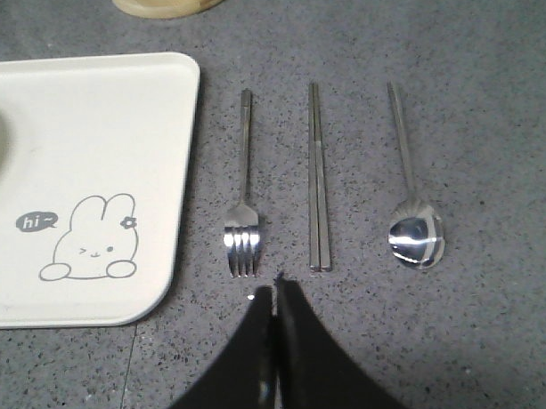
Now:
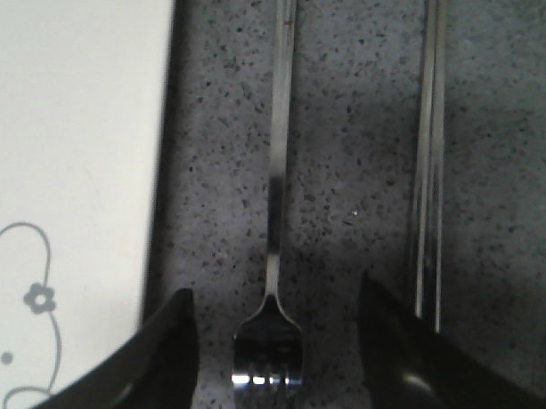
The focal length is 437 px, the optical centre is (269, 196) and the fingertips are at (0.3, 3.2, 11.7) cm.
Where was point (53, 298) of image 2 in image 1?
[135, 221]
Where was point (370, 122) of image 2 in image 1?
[287, 142]
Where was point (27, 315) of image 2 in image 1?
[121, 230]
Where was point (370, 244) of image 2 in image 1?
[292, 187]
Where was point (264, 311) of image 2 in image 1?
[239, 206]
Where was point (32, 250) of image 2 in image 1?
[126, 203]
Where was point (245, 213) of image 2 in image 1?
[230, 181]
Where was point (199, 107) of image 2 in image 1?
[207, 144]
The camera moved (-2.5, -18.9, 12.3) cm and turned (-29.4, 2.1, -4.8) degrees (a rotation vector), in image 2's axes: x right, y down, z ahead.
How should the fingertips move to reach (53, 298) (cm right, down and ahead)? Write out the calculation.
In image 1: (135, 221)
Lens distortion: small
Corrected for the turn = (135, 221) rotated by (29.4, -2.1, 4.8) degrees = (108, -34)
Disparity in y = -34 - 298 = -332 px
Pixels from centre = -34 - 196 = -230 px
Depth = (focal length · move down - pixels from centre · move ahead) / disparity = (437 · (-18.9) - (-230) · 12.3) / (-332) = (-8259.3 - (-2829)) / (-332) = -5430.3 / (-332) = 16.4 cm
Right of the camera = (x - centre x) · depth / focal length = (53 - 269) · 16.4 / 437 = -8.1 cm
Down from the camera = (y - centre y) · depth / focal length = (298 - 196) · 16.4 / 437 = 3.8 cm
From the fingertips = (right, down, depth) - fingertips = (-8.1, 3.8, 16.4) - (0.3, 3.2, 11.7) = (-8.4, 0.6, 4.7) cm
Is that point where the fingertips would close? no
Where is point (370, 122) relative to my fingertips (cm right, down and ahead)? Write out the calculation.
In image 1: (287, 142)
Lens distortion: small
Corrected for the turn = (287, 142) rotated by (29.4, -2.1, 4.8) degrees = (289, -125)
Disparity in y = -125 - 122 = -247 px
Pixels from centre = -125 - 196 = -321 px
Depth = (focal length · move down - pixels from centre · move ahead) / disparity = (437 · (-18.9) - (-321) · 12.3) / (-247) = (-8259.3 - (-3948.3)) / (-247) = -4311 / (-247) = 17.5 cm
Right of the camera = (x - centre x) · depth / focal length = (370 - 269) · 17.5 / 437 = 4.0 cm
Down from the camera = (y - centre y) · depth / focal length = (122 - 196) · 17.5 / 437 = -3.0 cm
From the fingertips = (right, down, depth) - fingertips = (4.0, -3.0, 17.5) - (0.3, 3.2, 11.7) = (3.7, -6.2, 5.8) cm
Is that point where the fingertips would close? no
